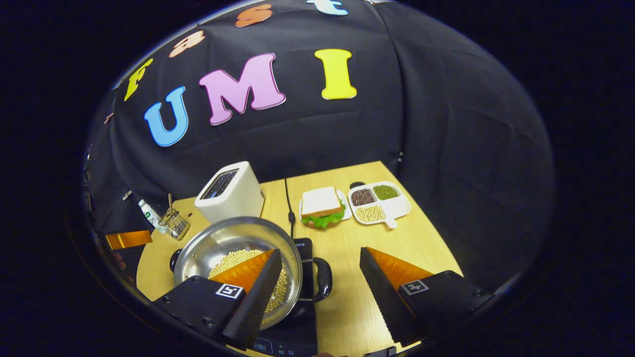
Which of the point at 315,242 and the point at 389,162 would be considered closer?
the point at 315,242

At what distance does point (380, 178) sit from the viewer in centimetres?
52.5

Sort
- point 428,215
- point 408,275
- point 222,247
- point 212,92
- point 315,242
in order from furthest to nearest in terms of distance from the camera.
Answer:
point 428,215 → point 212,92 → point 315,242 → point 222,247 → point 408,275

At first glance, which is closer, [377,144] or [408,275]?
[408,275]

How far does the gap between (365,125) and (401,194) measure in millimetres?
449

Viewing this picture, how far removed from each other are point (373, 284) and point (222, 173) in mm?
517

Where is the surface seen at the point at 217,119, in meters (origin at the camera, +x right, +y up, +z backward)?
(-0.457, 0.320, -0.556)

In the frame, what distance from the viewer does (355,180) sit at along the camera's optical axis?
54.7 centimetres

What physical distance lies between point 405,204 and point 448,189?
1.512 ft

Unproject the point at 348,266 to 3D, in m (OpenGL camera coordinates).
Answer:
(0.060, -0.193, -0.276)

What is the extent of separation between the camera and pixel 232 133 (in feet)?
2.023

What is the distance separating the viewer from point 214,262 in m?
0.232

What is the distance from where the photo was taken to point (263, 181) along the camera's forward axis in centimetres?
77.5

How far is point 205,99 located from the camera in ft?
1.605

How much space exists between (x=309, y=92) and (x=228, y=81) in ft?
1.230

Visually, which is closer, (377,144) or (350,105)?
(350,105)

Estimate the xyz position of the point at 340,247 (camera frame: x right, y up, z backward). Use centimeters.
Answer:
(4.8, -16.4, -32.3)

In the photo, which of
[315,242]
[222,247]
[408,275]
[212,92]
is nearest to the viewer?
[408,275]

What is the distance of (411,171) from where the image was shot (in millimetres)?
784

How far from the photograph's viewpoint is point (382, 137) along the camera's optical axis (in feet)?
2.434

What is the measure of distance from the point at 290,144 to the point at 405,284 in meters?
0.709

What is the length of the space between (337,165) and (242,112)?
21.19 inches

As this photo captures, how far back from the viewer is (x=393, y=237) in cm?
30.9
